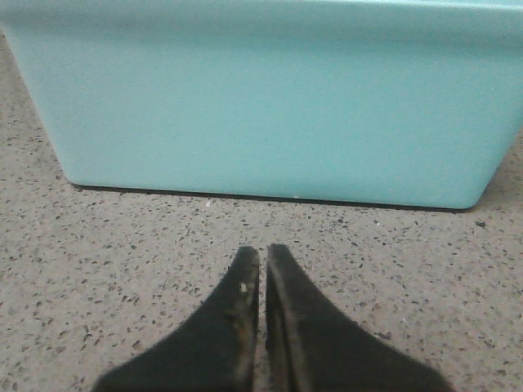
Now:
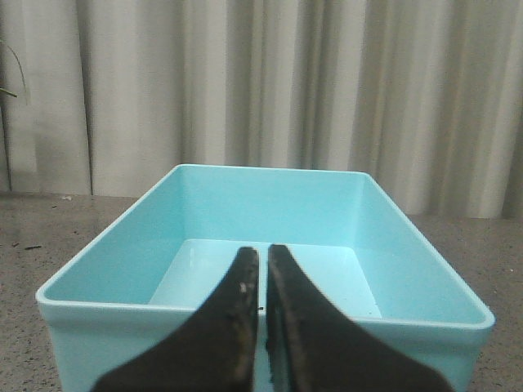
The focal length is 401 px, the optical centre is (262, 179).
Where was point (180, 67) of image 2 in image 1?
out of view
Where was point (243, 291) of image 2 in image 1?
on the gripper
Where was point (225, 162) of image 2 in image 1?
out of view
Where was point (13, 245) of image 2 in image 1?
out of view
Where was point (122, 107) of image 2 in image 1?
out of view
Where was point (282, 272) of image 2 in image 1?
on the gripper
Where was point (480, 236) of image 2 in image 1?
out of view
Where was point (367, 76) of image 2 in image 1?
out of view
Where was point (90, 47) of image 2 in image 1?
out of view
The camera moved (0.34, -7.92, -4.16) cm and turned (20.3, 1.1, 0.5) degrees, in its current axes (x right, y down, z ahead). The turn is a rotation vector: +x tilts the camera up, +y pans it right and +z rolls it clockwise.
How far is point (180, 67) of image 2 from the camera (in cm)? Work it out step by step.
In image 1: out of view, so can't triangulate
Depth ≈ 65.2 cm
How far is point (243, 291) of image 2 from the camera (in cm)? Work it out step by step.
In image 1: it moves with the camera, so can't triangulate
Depth ≈ 8.4 cm
